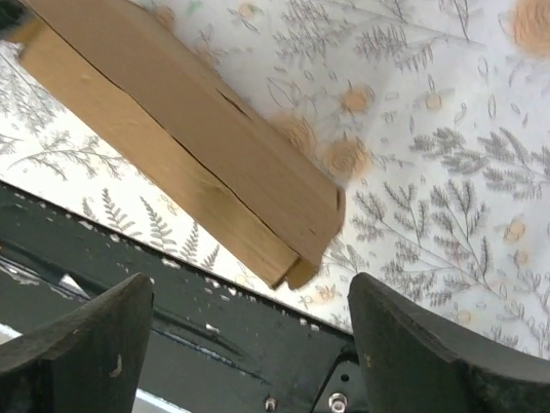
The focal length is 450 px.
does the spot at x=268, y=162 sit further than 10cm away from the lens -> yes
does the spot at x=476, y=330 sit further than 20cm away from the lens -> yes
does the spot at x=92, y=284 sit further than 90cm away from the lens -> no
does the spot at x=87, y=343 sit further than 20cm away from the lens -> no
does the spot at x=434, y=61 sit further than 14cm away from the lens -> yes
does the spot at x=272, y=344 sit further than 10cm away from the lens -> yes
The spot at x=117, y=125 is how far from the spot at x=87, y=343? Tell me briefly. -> roughly 15.5cm
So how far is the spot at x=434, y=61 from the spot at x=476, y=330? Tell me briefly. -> About 18.4cm, straight-line.
